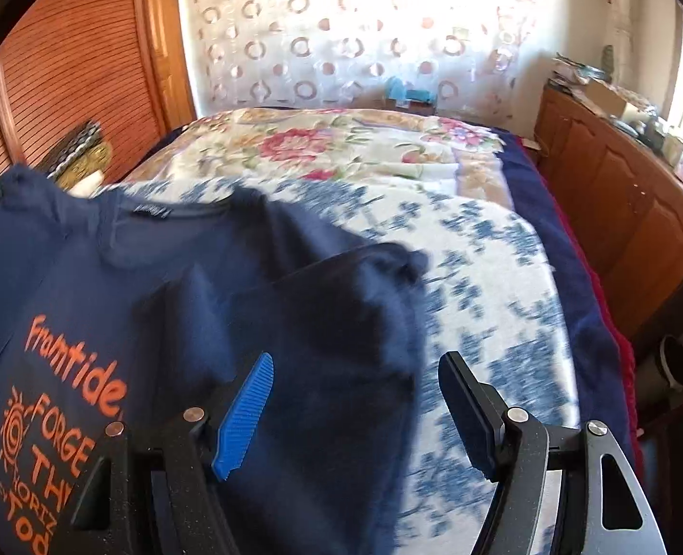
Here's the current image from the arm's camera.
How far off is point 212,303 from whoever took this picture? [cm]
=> 15.6
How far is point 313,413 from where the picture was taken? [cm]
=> 12.7
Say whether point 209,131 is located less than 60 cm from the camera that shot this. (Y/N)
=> N
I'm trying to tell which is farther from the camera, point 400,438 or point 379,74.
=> point 379,74
